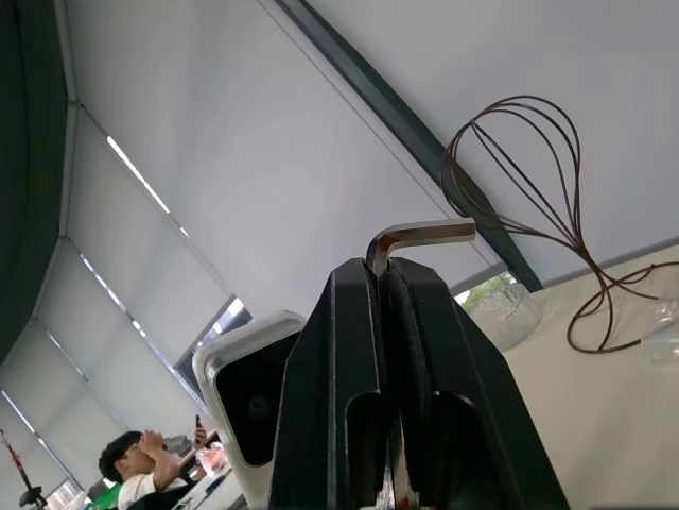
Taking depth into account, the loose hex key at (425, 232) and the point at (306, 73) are one thousand eighty-four millimetres apart.
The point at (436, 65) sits eight hundred twenty-four millimetres from the camera.
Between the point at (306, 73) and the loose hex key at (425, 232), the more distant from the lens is the point at (306, 73).
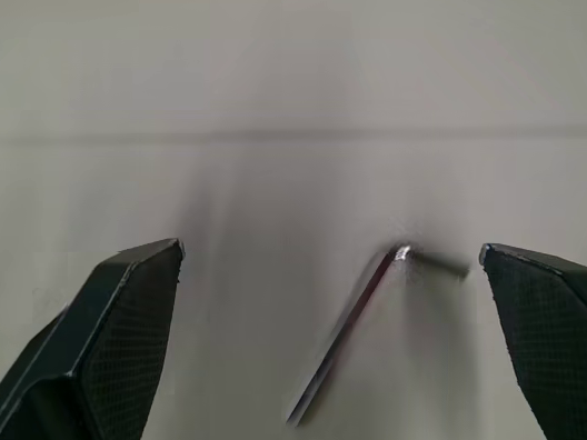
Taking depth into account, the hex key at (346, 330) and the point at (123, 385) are eighty-two millimetres apart.
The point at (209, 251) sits one hundred fifty-three millimetres from the camera.
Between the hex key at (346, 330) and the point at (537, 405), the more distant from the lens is the hex key at (346, 330).
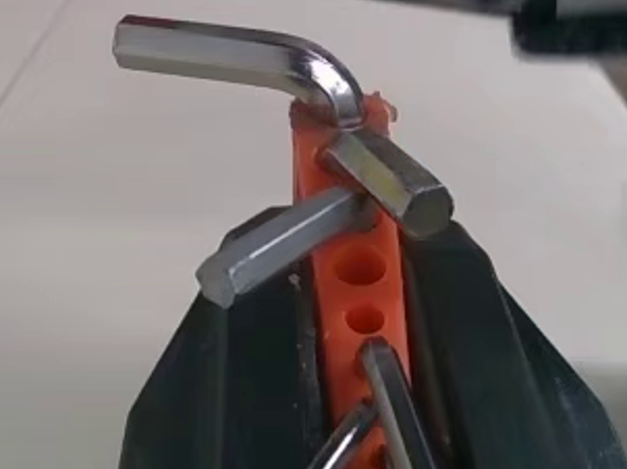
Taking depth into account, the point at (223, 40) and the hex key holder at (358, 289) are thirty-three millimetres apart.
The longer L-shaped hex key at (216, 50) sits ninety millimetres from the camera.
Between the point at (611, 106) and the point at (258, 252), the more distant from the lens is the point at (611, 106).
